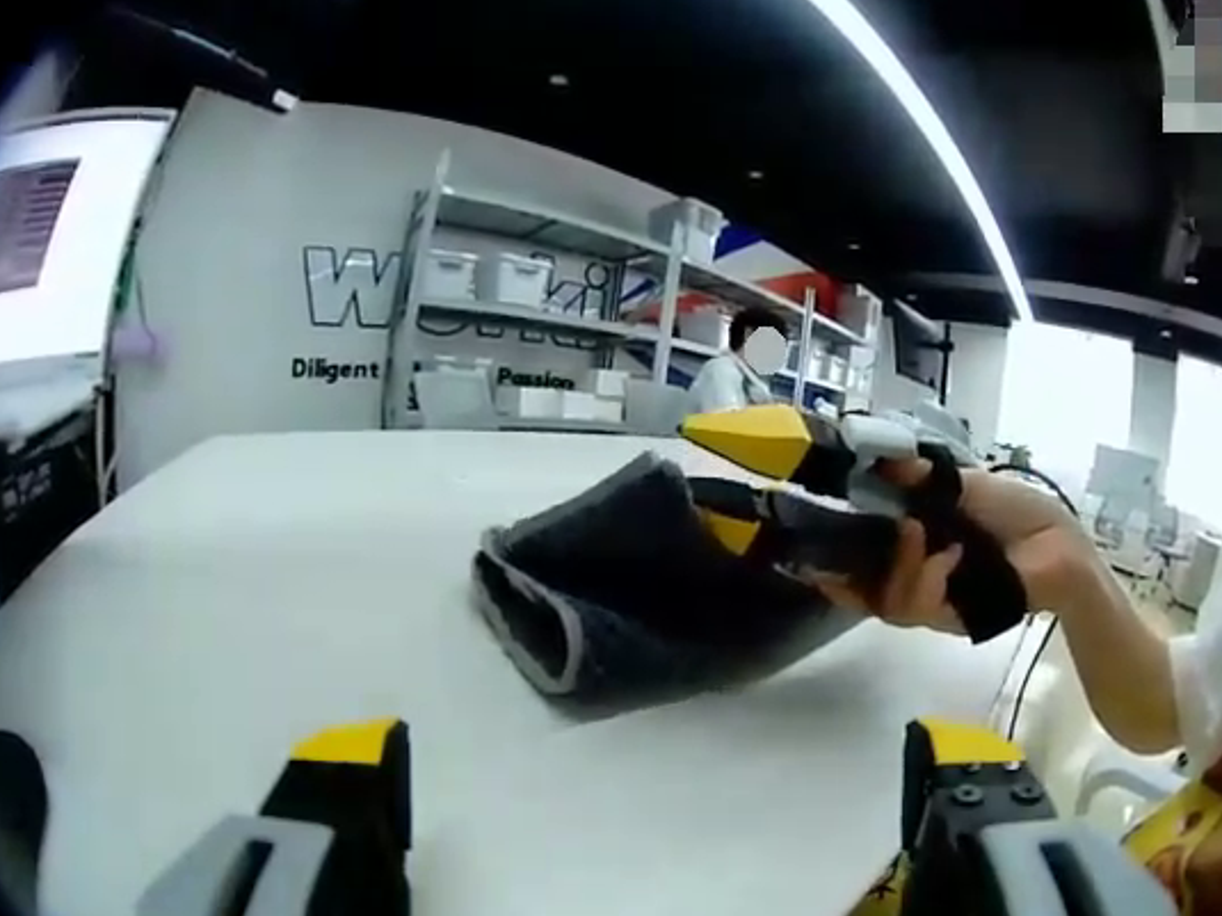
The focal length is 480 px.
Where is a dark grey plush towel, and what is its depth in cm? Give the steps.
Position in the image: (608, 595)
Opposite edges: (602, 483), (702, 686)
Apparent size = √((702 − 602)² + (686 − 483)²) = 226 px
Real size ≈ 10.8 cm
Depth = focal length × real size ÷ apparent size = 480 × 10.8 ÷ 226 = 22.9 cm
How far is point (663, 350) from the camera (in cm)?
286.2
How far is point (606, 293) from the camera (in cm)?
307.0
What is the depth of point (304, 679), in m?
0.163
